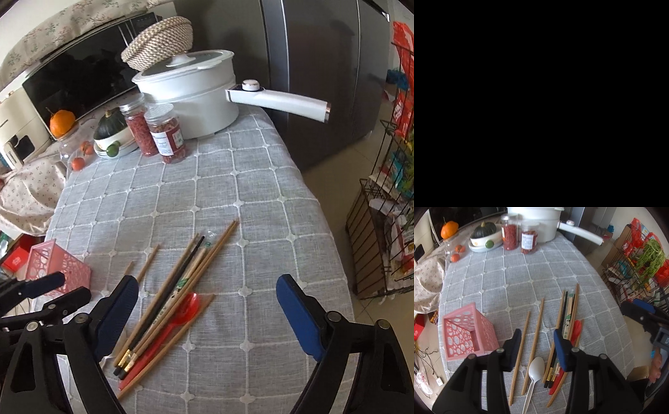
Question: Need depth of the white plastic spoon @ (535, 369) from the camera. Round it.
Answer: roughly 7 inches

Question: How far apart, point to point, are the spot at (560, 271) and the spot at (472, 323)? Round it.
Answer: roughly 11 inches

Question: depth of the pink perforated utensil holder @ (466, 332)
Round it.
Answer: roughly 7 inches

